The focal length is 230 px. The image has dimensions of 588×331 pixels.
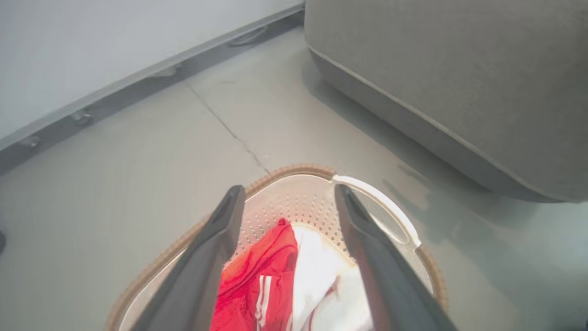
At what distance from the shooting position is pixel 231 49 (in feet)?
2.094

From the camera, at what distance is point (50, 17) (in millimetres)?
335

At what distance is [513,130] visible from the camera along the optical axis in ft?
0.877

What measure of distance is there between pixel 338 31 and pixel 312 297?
406 mm

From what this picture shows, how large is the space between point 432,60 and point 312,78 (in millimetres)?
325

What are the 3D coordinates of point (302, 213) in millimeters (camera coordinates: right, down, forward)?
(13, 78, 323)

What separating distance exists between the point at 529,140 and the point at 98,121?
0.764m

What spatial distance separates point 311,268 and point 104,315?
0.302 meters

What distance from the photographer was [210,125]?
0.486 meters

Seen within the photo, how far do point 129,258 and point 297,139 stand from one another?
1.169 feet

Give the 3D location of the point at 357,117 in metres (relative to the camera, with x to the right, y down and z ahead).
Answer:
(0.146, -0.094, 0.504)

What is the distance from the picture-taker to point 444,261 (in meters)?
0.342

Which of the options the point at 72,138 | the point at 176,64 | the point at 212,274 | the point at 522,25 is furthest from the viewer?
the point at 176,64

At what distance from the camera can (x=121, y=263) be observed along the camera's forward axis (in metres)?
0.336

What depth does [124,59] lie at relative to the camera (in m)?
0.461

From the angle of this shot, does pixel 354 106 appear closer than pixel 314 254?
No

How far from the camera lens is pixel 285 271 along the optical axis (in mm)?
279

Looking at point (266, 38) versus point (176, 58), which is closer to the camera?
point (176, 58)

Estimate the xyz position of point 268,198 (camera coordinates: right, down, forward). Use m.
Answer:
(-0.032, 0.050, 0.283)

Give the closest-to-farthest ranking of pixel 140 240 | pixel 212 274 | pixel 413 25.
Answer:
pixel 212 274, pixel 413 25, pixel 140 240

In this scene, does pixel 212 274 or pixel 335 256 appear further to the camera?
pixel 335 256

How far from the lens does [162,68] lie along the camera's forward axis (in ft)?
1.757

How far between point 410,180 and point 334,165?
14.6cm
